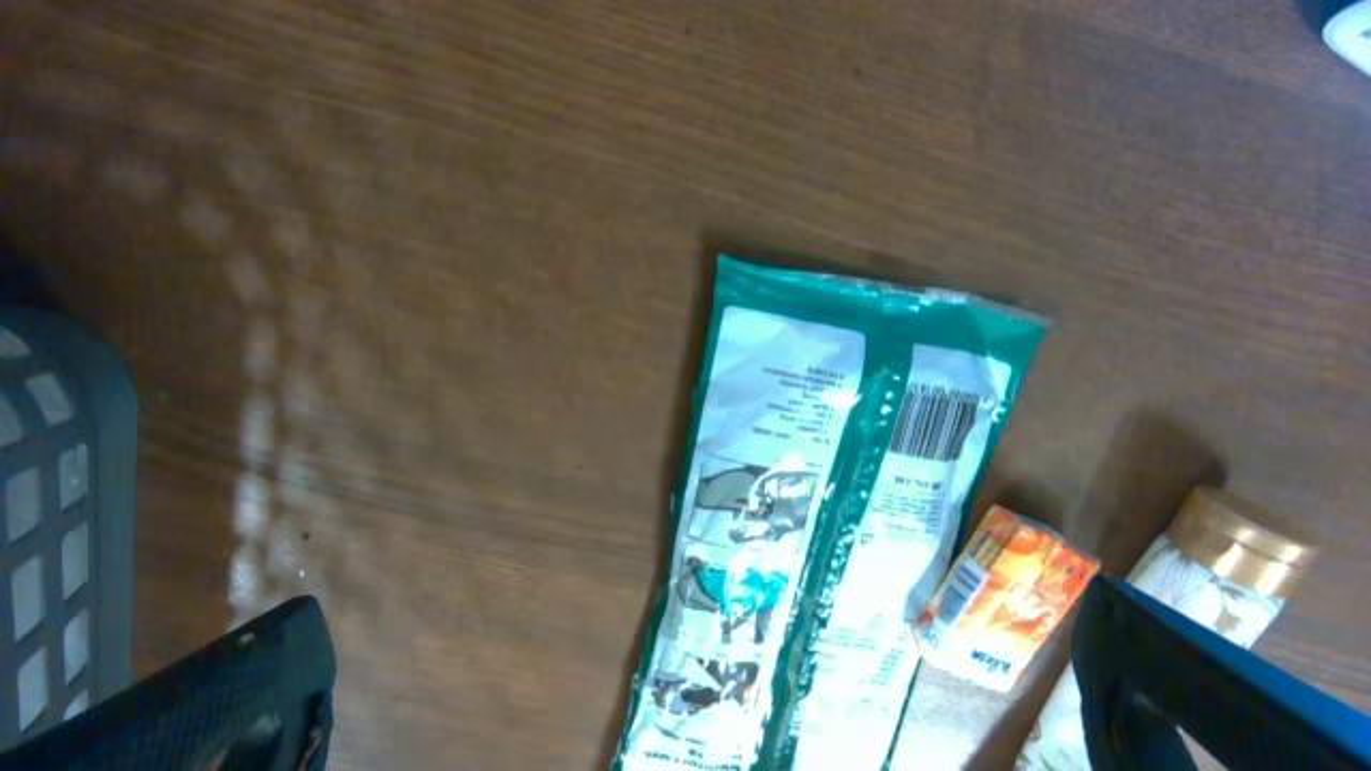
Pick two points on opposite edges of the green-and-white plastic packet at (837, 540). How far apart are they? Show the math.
Physical size ≈ 12.7 cm
Opposite edges: (672, 506), (945, 563)
Size in the image = √((945 − 672)² + (563 − 506)²) = 279 px
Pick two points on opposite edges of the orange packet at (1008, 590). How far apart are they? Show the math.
Physical size ≈ 7.7 cm
Opposite edges: (954, 672), (1048, 532)
Size in the image = √((1048 − 954)² + (672 − 532)²) = 169 px
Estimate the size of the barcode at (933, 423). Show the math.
Physical size ≈ 3.1 cm
Opposite edges: (927, 459), (941, 388)
Size in the image = √((941 − 927)² + (459 − 388)²) = 72 px
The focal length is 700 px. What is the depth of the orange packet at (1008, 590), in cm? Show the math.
Depth = focal length × physical size ÷ size in the image = 700 × 7.7 ÷ 169 = 31.9 cm
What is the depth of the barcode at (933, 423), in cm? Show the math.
Depth = focal length × physical size ÷ size in the image = 700 × 3.1 ÷ 72 = 30.1 cm
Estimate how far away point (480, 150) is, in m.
0.271
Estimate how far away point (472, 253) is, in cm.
28.1
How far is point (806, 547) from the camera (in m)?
0.303
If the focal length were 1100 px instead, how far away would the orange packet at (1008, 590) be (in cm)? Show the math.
Depth = focal length × physical size ÷ size in the image = 1100 × 7.7 ÷ 169 = 50.1 cm
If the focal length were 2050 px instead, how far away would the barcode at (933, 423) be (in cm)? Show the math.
Depth = focal length × physical size ÷ size in the image = 2050 × 3.1 ÷ 72 = 88.3 cm
